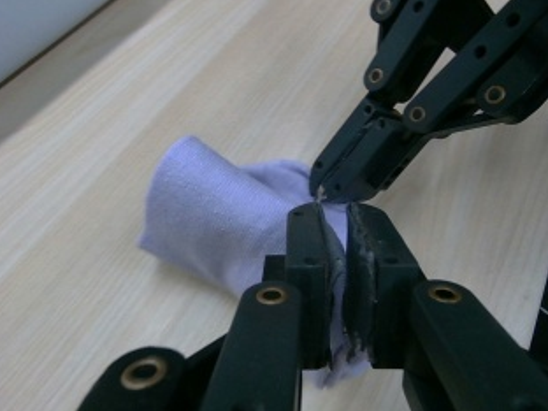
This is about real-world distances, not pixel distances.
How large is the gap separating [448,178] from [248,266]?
0.114m

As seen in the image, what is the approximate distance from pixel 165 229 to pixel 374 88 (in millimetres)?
78

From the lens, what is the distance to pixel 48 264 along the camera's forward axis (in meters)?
0.162

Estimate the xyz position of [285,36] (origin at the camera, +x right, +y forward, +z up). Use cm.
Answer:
(0.7, 22.2, 9.9)

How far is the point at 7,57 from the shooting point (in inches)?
7.93

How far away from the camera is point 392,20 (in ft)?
0.404

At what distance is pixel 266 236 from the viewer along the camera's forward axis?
0.327 ft

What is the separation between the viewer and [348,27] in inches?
8.82

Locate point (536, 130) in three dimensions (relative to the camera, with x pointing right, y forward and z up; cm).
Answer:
(13.1, 18.0, 3.7)

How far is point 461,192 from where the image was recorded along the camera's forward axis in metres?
0.166

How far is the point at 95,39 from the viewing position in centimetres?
22.7

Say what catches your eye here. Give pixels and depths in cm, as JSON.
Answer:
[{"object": "sock", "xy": [222, 215], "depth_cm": 10.1}]

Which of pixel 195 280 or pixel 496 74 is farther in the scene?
pixel 195 280

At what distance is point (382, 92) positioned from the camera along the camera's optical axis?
123 millimetres

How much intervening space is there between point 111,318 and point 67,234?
0.044 metres

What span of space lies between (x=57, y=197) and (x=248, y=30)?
0.137m

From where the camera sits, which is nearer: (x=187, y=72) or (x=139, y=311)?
(x=139, y=311)

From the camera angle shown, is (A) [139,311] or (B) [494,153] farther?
(B) [494,153]
